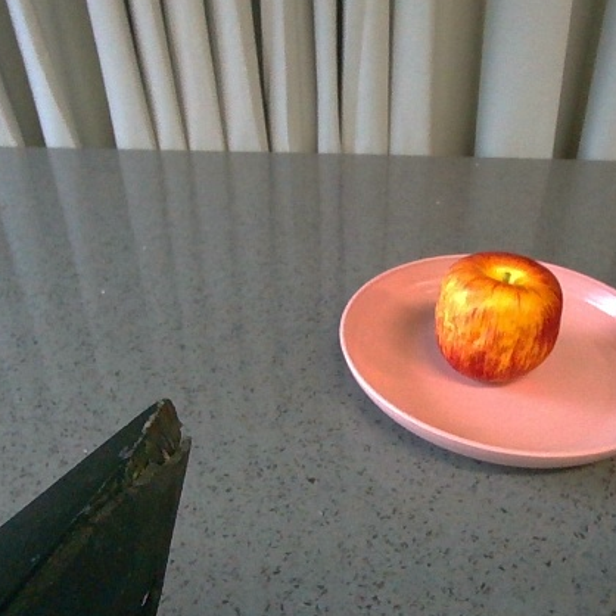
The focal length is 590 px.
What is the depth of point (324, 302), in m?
0.425
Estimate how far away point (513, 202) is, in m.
0.607
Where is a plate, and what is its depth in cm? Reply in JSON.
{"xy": [600, 394], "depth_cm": 33.0}
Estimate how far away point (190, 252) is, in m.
0.495
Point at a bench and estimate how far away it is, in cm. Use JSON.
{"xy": [114, 291], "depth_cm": 43.6}
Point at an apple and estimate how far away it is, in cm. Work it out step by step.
Location: (500, 316)
Opposite edges: (493, 382), (502, 254)
Size in pixels = √((502 − 493)² + (382 − 254)²) = 128 px
Actual size ≈ 7.1 cm
Depth = focal length × actual size ÷ size in pixels = 590 × 7.1 ÷ 128 = 32.7 cm
